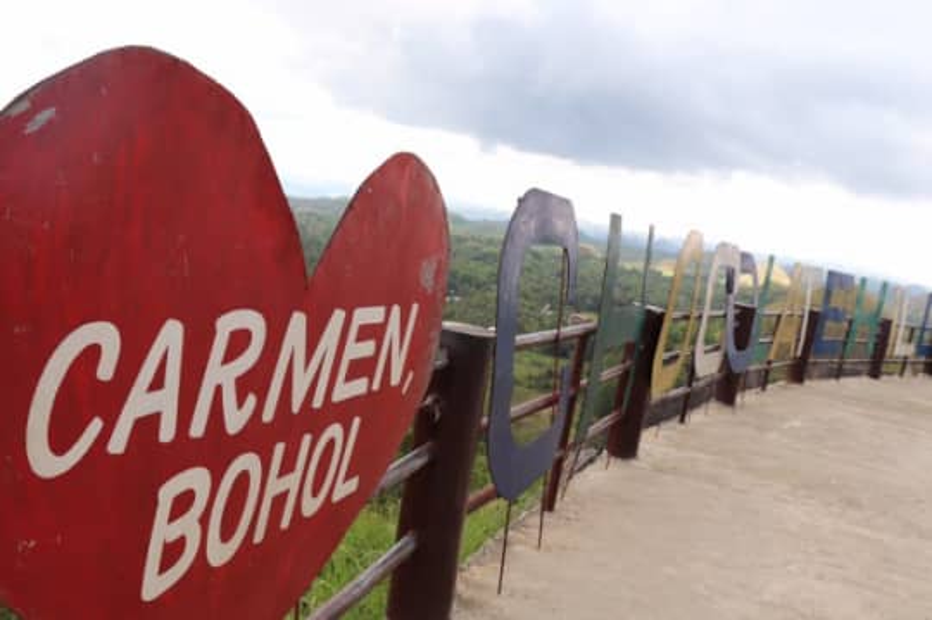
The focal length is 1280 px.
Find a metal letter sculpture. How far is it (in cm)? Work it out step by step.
Position in the image: (516, 242)
Edge pixels: (510, 498), (541, 190)
Size in pixels = √((541 - 510)² + (498 - 190)²) = 310 px
Physical size ≈ 118.8 cm
Distance = focal length · physical size / size in pixels = 1280 · 118.8 / 310 = 490.5 cm
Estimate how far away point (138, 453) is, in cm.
308.0
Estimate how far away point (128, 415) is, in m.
3.04
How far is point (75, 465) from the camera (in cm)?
297.8
